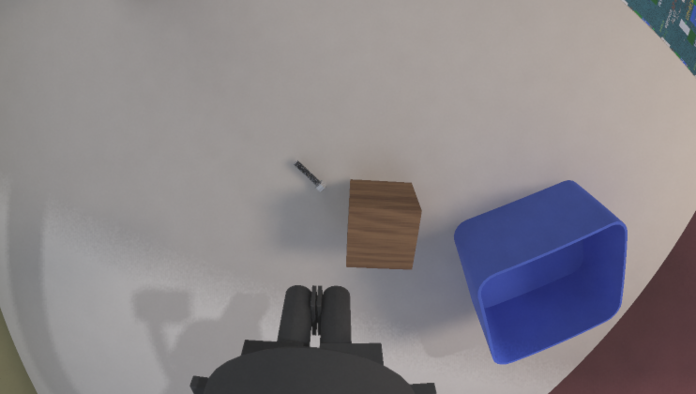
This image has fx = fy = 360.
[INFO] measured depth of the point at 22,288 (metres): 0.343
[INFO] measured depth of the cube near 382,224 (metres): 0.232
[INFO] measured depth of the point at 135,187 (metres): 0.275
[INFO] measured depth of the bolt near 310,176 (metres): 0.263
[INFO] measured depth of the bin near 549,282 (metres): 0.307
